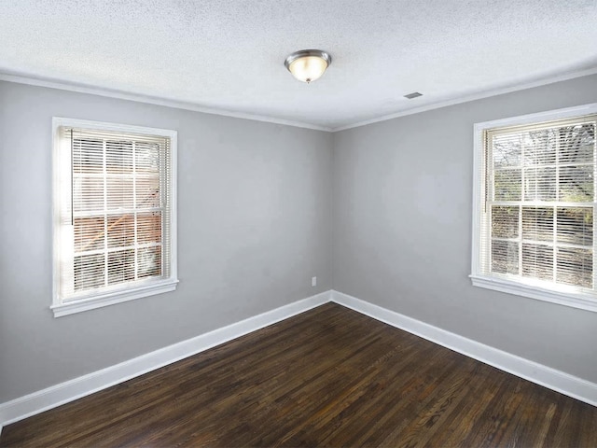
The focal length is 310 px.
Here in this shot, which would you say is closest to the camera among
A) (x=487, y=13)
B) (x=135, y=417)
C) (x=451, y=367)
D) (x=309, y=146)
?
(x=487, y=13)

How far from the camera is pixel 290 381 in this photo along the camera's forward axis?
274cm

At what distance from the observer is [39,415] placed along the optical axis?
234cm

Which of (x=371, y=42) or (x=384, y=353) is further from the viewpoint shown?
(x=384, y=353)

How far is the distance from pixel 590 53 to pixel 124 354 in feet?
14.1

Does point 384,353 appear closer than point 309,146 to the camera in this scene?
Yes

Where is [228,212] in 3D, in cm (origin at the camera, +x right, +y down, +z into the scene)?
(-79, -13, 346)

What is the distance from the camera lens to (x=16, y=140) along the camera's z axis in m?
2.28

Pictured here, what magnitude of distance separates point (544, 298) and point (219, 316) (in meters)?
3.12

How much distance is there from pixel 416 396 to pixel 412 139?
260 centimetres

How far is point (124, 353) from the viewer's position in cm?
280

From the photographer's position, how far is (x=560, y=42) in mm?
1889

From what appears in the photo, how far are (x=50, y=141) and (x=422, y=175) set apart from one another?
3.49 m

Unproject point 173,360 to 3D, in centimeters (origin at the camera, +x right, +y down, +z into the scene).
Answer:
(-125, 137, 307)

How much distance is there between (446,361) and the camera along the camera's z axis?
3010 millimetres

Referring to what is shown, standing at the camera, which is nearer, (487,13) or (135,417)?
(487,13)

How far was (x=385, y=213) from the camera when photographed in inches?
152

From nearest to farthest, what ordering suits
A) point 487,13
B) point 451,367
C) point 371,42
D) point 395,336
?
point 487,13 → point 371,42 → point 451,367 → point 395,336

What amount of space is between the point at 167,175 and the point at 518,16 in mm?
2881

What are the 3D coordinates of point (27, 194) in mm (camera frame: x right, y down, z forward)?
(-2060, -223, 2334)

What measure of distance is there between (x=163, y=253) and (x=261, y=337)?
57.1 inches

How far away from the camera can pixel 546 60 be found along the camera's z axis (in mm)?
2150

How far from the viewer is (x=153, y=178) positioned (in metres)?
2.96
